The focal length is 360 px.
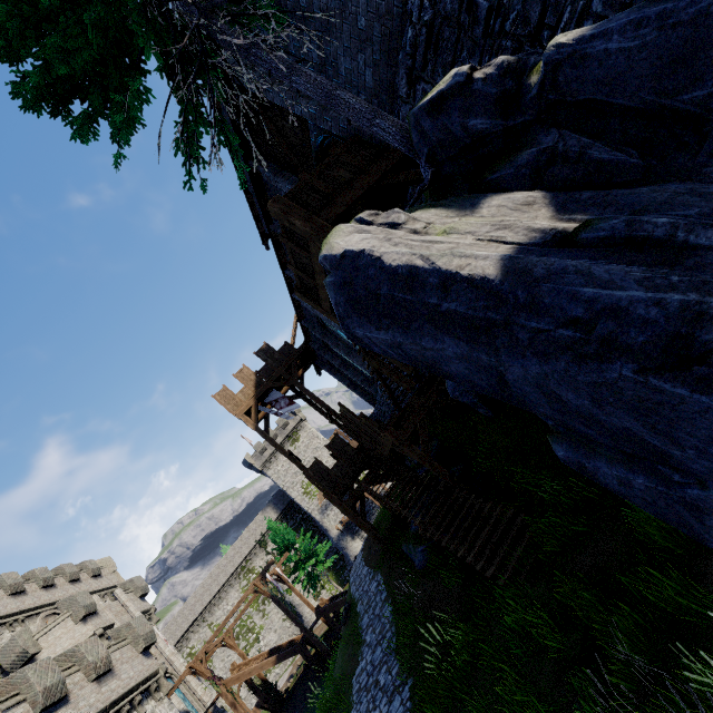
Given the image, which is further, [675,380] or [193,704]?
[193,704]

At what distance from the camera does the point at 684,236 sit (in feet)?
6.79

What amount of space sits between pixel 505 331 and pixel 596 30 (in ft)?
7.40

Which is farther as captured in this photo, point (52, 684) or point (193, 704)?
point (193, 704)

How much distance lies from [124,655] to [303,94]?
27.7 metres

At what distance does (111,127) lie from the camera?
6168mm

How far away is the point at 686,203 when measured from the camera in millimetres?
2369

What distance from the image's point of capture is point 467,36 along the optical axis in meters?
5.40

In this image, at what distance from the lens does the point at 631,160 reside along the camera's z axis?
2.83 m

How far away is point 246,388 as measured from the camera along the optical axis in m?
23.8

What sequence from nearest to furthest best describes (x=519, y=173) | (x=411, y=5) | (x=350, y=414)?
(x=519, y=173)
(x=411, y=5)
(x=350, y=414)

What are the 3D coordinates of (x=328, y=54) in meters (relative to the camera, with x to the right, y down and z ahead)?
(-0.61, -6.53, 7.70)

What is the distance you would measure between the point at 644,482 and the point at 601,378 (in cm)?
205

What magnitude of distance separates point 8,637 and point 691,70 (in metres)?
41.0

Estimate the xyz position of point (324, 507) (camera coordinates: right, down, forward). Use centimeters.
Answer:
(-464, 2207, 5212)

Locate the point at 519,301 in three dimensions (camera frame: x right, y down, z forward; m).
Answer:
(1.05, -0.36, 2.30)

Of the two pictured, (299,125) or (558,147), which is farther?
(299,125)

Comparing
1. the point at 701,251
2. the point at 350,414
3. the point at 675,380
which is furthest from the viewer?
the point at 350,414

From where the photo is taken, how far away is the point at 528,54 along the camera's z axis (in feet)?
10.4

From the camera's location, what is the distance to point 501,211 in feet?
10.2

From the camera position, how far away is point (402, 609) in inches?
464

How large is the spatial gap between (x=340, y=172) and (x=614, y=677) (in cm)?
960

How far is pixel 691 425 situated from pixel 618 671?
4.90 m
